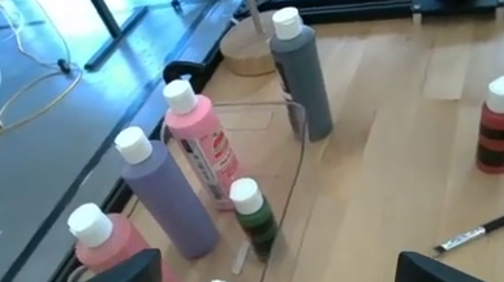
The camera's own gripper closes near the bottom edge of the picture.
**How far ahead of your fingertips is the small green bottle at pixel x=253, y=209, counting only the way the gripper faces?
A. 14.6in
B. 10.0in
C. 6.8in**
B

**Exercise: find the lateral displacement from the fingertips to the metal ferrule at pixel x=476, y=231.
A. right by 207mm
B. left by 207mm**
A

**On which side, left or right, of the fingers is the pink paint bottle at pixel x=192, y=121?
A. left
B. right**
A

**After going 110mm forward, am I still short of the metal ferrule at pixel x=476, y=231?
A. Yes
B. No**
A

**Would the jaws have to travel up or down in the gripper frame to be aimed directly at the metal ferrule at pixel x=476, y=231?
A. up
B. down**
B

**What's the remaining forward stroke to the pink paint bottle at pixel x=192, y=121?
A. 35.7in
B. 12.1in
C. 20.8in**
B

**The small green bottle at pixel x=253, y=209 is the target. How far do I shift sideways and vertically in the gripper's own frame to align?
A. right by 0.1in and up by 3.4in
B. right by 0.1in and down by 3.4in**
B

